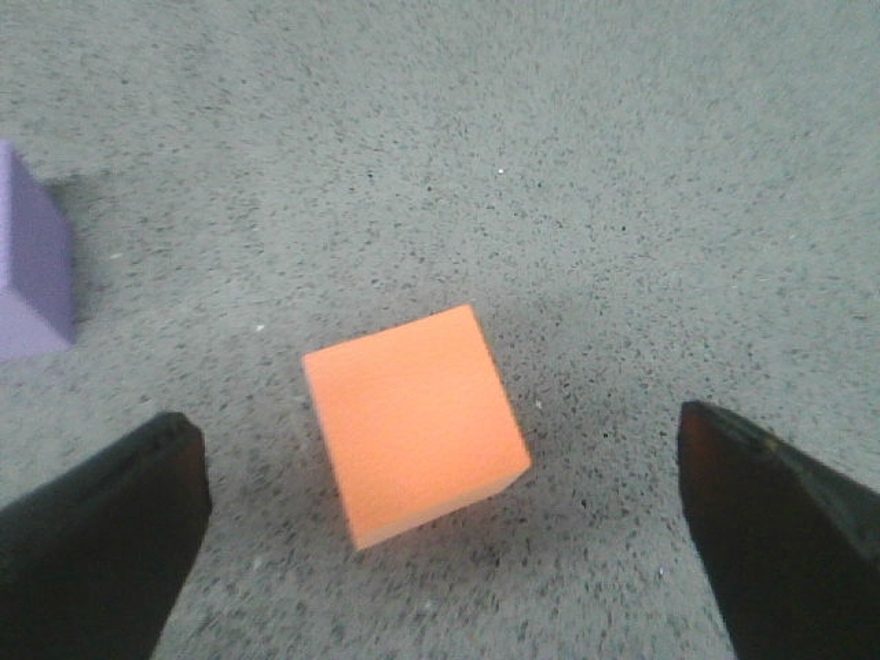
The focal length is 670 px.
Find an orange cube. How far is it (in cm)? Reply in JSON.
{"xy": [422, 439], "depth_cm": 21.6}
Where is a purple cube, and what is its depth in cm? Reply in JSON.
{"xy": [35, 233], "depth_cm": 25.0}
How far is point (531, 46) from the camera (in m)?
0.37
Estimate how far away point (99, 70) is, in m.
0.33
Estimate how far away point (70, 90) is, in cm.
32.6
